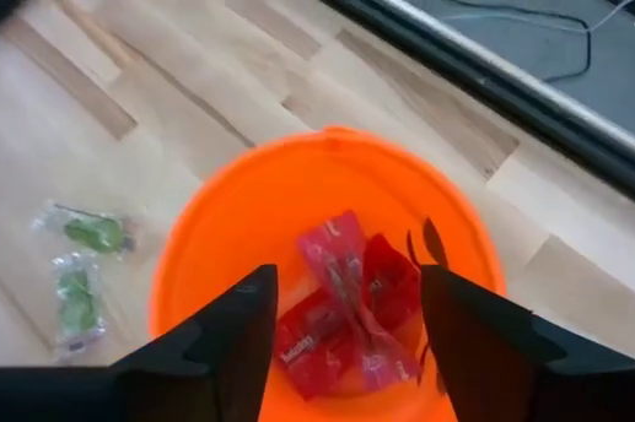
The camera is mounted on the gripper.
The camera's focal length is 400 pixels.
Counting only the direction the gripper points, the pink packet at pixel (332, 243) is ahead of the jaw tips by 13.4 cm.
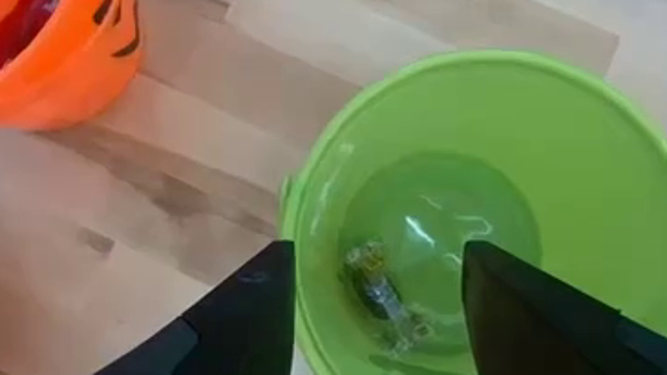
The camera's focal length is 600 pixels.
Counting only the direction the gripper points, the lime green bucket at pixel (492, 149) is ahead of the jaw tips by 17.0 cm.
